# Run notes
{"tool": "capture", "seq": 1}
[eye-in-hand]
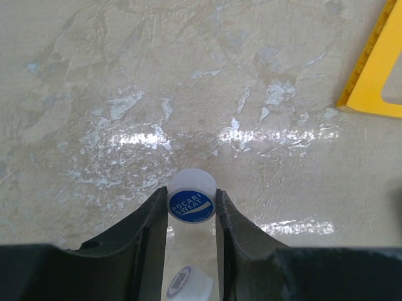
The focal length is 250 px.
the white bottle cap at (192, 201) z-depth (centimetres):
13.4
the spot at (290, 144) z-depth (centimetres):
19.8
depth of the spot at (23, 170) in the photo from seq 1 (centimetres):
19.7
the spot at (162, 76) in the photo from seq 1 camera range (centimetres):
19.1
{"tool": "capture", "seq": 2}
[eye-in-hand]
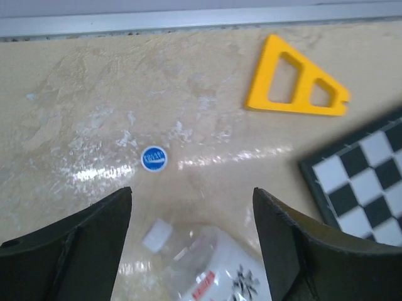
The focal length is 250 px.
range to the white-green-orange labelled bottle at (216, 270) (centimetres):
21.0
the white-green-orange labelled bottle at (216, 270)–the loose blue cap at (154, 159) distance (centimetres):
12.9
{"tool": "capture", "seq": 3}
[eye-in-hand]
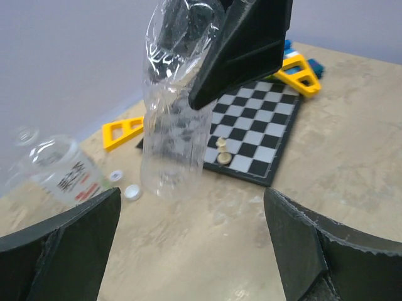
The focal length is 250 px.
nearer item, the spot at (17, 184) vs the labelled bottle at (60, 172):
labelled bottle at (60, 172)
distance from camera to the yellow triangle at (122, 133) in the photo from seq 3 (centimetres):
64.0
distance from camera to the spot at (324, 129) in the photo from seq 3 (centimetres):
52.3
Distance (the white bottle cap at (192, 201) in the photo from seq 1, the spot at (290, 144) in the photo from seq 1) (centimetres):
10.5
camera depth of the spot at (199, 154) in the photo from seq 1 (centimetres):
19.8
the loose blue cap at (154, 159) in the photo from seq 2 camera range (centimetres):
26.8
